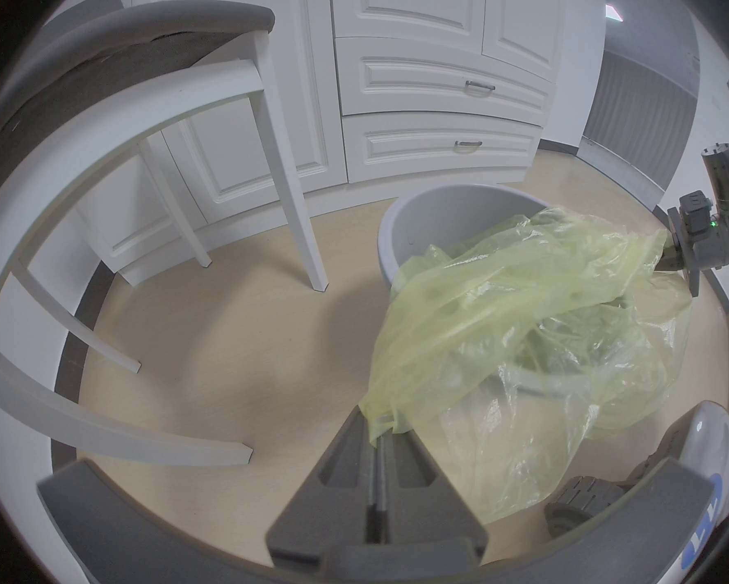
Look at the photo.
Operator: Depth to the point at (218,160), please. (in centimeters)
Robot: 39.0 cm.
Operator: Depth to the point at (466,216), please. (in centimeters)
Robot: 23.2 cm.
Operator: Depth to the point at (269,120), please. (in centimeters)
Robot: 18.7 cm.
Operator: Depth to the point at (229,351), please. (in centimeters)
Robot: 35.9 cm.
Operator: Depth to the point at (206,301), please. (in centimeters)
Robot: 44.0 cm.
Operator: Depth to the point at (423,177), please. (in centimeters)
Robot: 61.4 cm.
